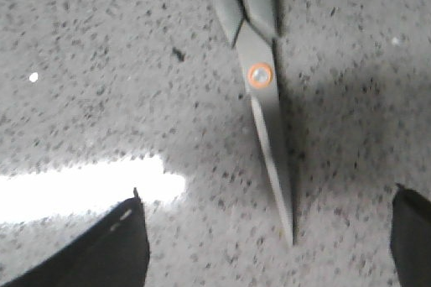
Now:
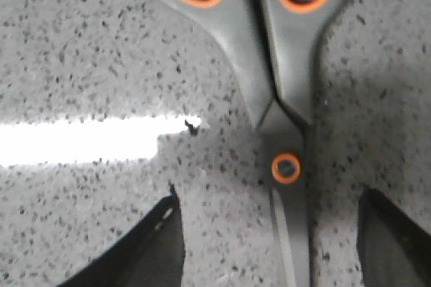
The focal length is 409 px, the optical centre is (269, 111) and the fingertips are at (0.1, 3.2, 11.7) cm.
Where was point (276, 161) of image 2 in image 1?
[251, 70]
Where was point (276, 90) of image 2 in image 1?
[245, 11]
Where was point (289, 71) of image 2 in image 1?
out of view
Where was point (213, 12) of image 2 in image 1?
out of view
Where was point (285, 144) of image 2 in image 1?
[257, 56]
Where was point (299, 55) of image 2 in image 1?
out of view
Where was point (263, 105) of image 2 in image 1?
[236, 24]
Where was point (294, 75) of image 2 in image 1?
out of view
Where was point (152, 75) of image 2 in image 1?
[142, 13]
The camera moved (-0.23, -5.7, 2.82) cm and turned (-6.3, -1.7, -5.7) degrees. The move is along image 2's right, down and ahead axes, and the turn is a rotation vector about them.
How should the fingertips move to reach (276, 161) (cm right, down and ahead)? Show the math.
Match in image 1: (251, 70)
Lens distortion: small
Corrected for the turn = (251, 70) rotated by (6.3, 1.7, 5.7) degrees = (269, 23)
Disparity in y = 23 − 161 = -138 px
Pixels from centre = 23 − 111 = -88 px
Depth = (focal length × move down − pixels from centre × move ahead) / disparity = (409 × (-5.7) − (-88) × 2.82) / (-138) = (-2331.3 − (-248.16)) / (-138) = -2083.14 / (-138) = 15.1 cm
Right of the camera = (x − centre x) × depth / focal length = (276 − 269) × 15.1 / 409 = 0.3 cm
Down from the camera = (y − centre y) × depth / focal length = (161 − 111) × 15.1 / 409 = 1.8 cm
Offset = (right, down, depth) − fingertips = (0.3, 1.8, 15.1) − (0.1, 3.2, 11.7) = (0.2, -1.4, 3.4) cm
Between the fingers? no
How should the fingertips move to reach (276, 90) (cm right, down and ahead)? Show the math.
Match in image 1: (245, 11)
Lens distortion: small
Corrected for the turn = (245, 11) rotated by (6.3, 1.7, 5.7) degrees = (269, -39)
Disparity in y = -39 − 90 = -129 px
Pixels from centre = -39 − 111 = -150 px
Depth = (focal length × move down − pixels from centre × move ahead) / disparity = (409 × (-5.7) − (-150) × 2.82) / (-129) = (-2331.3 − (-423)) / (-129) = -1908.3 / (-129) = 14.8 cm
Right of the camera = (x − centre x) × depth / focal length = (276 − 269) × 14.8 / 409 = 0.3 cm
Down from the camera = (y − centre y) × depth / focal length = (90 − 111) × 14.8 / 409 = -0.8 cm
Offset = (right, down, depth) − fingertips = (0.3, -0.8, 14.8) − (0.1, 3.2, 11.7) = (0.2, -4.0, 3.1) cm
Between the fingers? no
